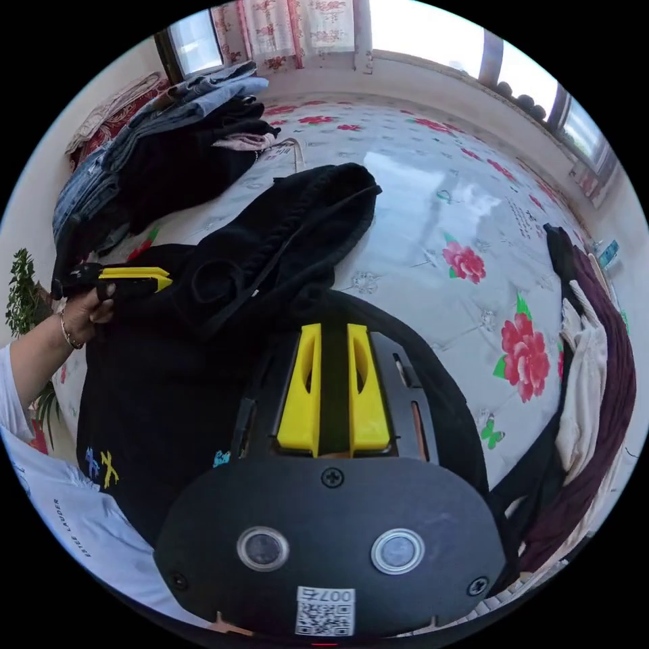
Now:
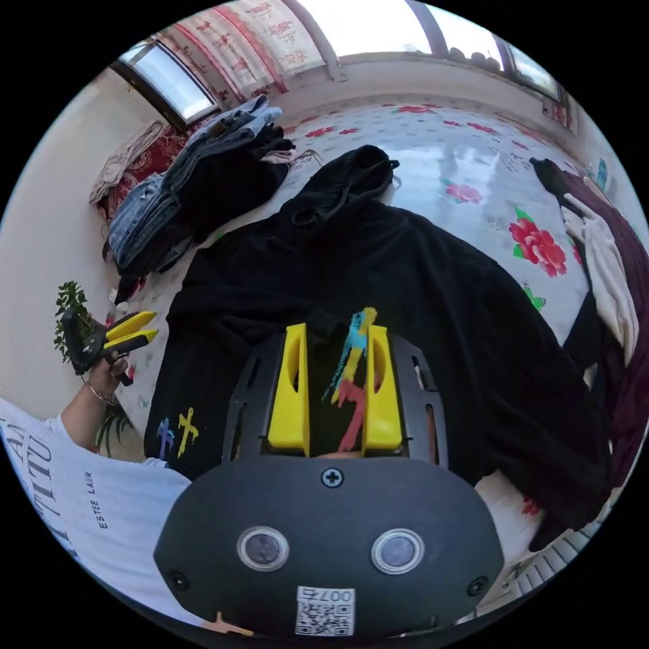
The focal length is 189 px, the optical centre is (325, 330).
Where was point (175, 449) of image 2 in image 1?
[101, 480]
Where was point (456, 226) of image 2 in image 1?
[439, 316]
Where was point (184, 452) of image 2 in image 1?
[109, 486]
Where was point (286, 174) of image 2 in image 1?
[251, 165]
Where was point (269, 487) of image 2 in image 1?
on the gripper
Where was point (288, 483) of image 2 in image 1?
on the gripper
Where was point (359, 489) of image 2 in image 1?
on the gripper
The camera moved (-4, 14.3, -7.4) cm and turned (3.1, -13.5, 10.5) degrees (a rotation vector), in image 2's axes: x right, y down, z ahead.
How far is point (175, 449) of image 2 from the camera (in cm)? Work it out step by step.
Same point in image 1: (101, 480)
Lens distortion: too large to triangulate
Depth ~ 28.0 cm
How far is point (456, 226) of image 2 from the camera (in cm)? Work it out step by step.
Same point in image 1: (439, 316)
Lens distortion: too large to triangulate
Depth ~ 25.3 cm
